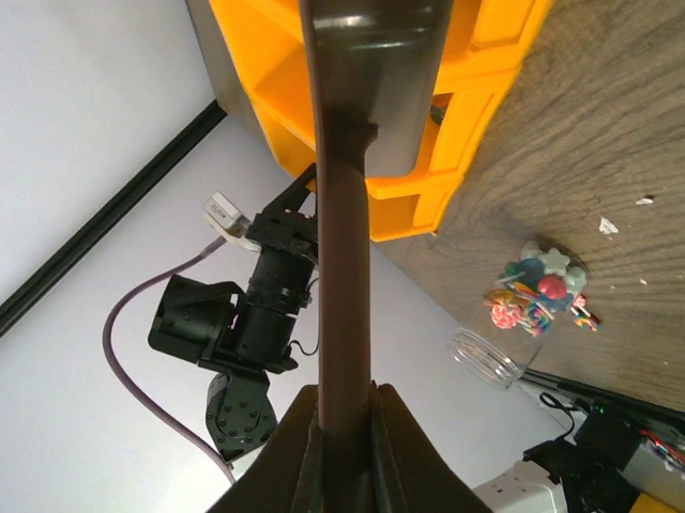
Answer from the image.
Q: What depth would a depth sensor at the camera report for the spot at [347, 476]?
A: 0.071 m
Q: How far from the camera would you say the spot at [650, 34] is?
A: 0.175 m
Q: Is the gap between the camera and the spot at [42, 28] smaller than 0.7 m? (Y/N)
A: Y
Q: I'd like the distance from the camera to the spot at [195, 154].
A: 0.802 m
Q: The spot at [197, 189] and the spot at [683, 180]: which of them is farther from the lens?
A: The spot at [197, 189]
Q: the depth at the spot at [386, 28]?
A: 0.065 m
